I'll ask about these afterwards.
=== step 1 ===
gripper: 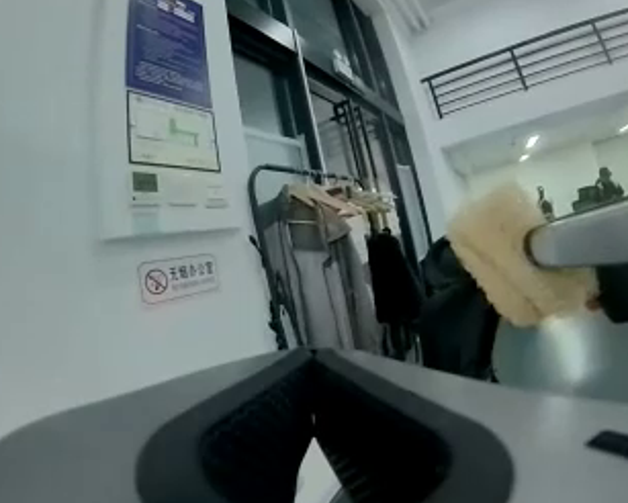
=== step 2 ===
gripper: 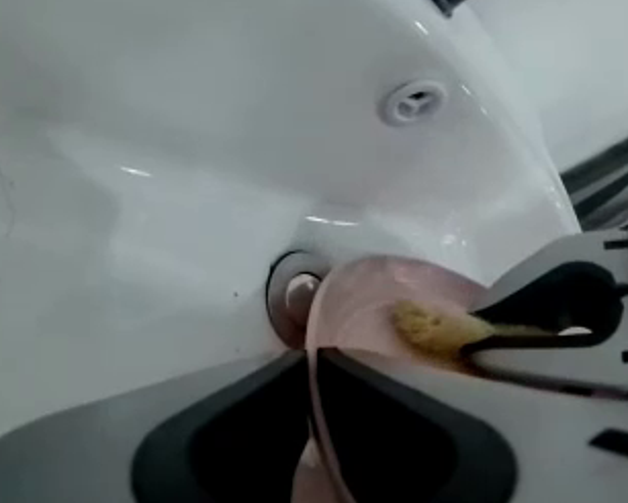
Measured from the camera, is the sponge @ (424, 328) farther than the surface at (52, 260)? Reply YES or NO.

YES

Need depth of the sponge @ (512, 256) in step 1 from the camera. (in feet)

approx. 0.5 ft

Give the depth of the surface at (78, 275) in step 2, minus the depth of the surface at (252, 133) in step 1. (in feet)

-5.0 ft

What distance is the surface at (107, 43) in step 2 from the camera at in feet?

approx. 0.2 ft

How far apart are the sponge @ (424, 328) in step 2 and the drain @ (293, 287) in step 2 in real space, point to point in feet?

approx. 0.3 ft

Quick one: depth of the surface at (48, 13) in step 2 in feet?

approx. 0.2 ft

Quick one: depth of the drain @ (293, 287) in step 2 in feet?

approx. 0.6 ft

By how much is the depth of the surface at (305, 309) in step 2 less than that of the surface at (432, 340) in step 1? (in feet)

2.1 ft

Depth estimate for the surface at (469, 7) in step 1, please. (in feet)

approx. 14.4 ft

